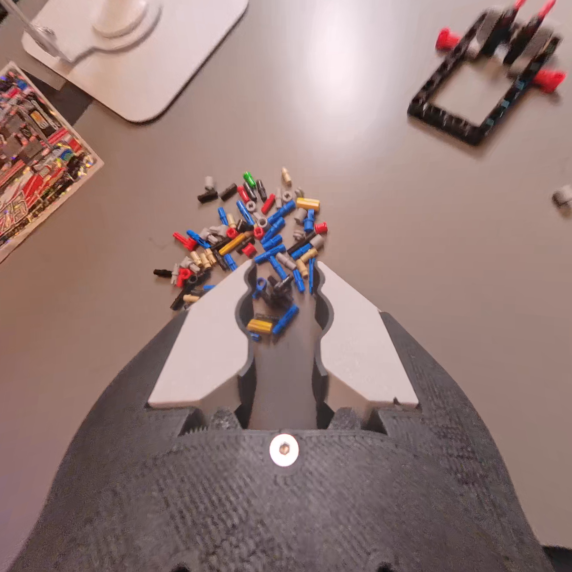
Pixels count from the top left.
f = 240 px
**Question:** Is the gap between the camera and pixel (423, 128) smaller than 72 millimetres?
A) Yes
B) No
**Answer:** B

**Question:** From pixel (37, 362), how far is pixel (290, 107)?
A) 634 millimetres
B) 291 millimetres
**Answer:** B

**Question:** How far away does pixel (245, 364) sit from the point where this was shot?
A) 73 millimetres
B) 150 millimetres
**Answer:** A

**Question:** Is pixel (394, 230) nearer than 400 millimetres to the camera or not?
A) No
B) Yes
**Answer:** B

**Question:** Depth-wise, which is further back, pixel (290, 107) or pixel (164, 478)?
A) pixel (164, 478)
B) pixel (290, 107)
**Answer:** B

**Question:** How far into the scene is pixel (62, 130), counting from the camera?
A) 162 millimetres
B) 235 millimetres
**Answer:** B

